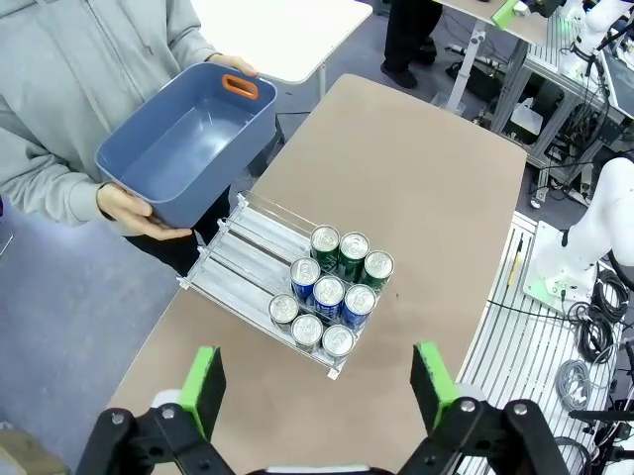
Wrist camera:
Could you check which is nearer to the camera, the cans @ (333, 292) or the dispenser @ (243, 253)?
The cans is closest.
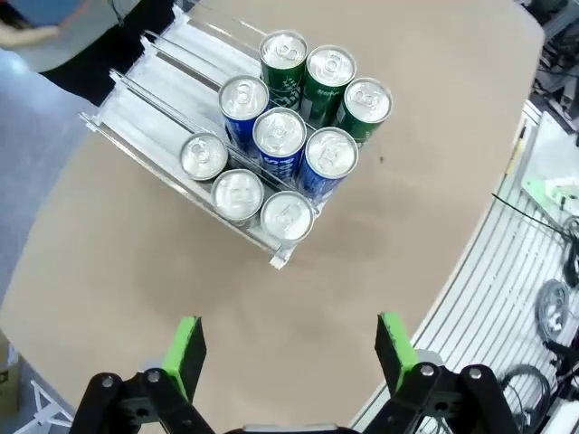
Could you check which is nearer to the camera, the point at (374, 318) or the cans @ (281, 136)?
The cans @ (281, 136) is closest.
